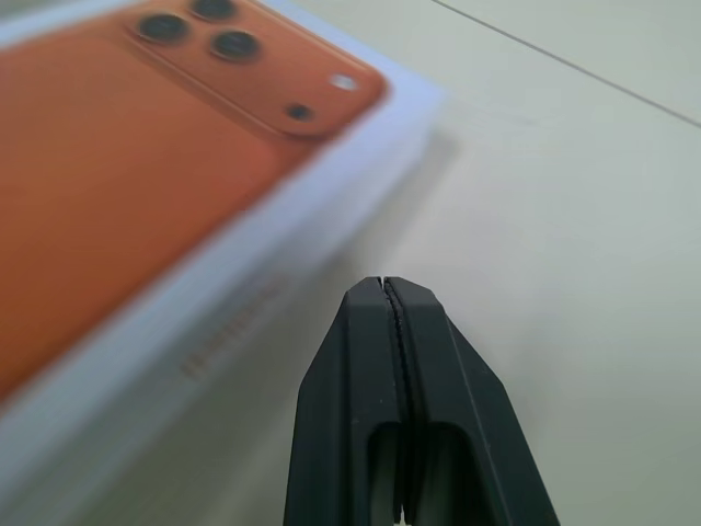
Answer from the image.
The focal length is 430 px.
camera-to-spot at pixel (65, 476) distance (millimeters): 82
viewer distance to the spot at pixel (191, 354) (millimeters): 92
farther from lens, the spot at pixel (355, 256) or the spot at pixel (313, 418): spot at pixel (355, 256)
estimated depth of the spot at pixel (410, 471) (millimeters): 63
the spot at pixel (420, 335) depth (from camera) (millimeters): 69
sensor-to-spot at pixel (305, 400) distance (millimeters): 65
